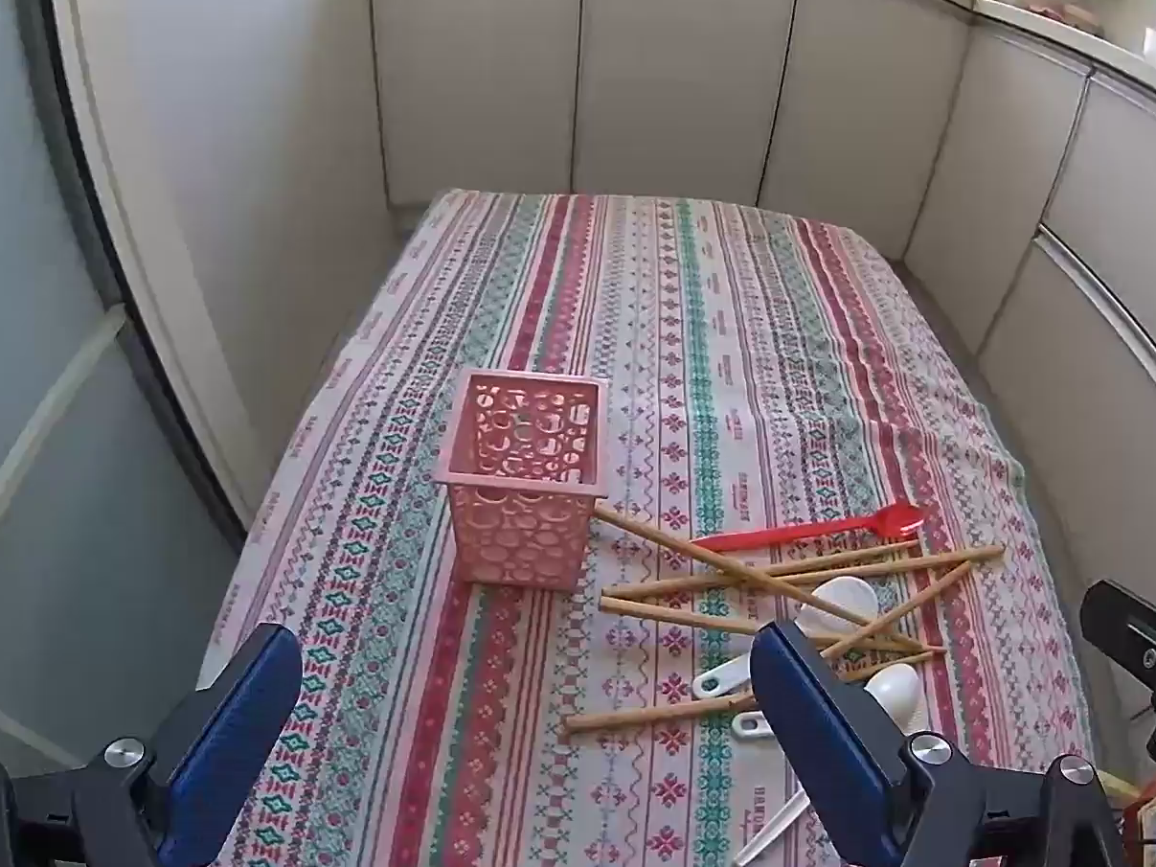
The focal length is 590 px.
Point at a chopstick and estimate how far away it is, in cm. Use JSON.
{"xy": [729, 566], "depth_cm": 33.4}
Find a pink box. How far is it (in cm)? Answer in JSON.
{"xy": [522, 453], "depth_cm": 34.8}
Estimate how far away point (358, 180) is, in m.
1.011
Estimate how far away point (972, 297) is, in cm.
88.7
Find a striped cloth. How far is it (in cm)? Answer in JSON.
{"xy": [426, 847], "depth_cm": 23.8}
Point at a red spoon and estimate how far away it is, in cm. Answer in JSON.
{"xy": [899, 518], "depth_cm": 36.4}
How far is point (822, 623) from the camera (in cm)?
32.2
